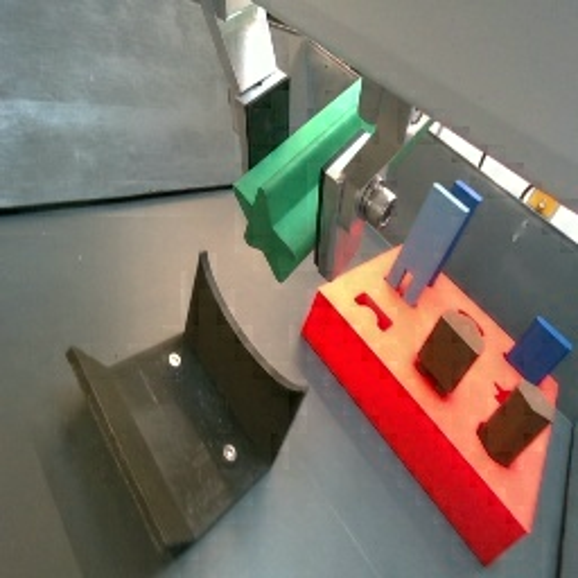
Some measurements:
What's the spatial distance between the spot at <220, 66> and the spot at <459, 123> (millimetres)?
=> ~529 millimetres.
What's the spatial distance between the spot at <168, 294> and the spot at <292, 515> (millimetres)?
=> ~193 millimetres.
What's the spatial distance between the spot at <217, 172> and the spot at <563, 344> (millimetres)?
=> ~450 millimetres.
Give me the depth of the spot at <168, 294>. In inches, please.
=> ~13.7 inches.
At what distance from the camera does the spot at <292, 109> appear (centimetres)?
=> ~64.1 centimetres.
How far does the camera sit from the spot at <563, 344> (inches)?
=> ~14.9 inches.
